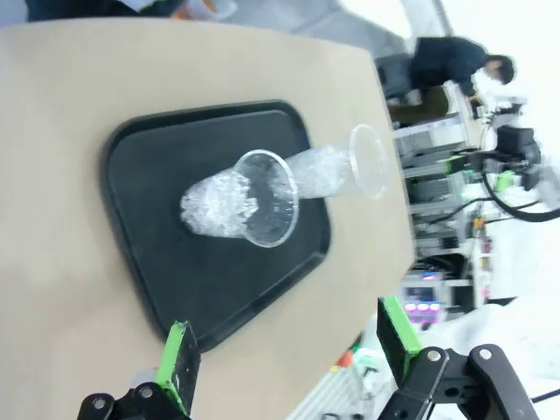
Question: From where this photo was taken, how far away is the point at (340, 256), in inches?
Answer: 24.0

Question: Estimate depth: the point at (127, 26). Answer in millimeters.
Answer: 322

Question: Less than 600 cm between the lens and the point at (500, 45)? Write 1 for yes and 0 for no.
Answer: 1

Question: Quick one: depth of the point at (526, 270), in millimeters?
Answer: 1989

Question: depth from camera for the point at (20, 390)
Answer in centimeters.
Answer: 21.6

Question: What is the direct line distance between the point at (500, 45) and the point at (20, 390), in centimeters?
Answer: 409.8

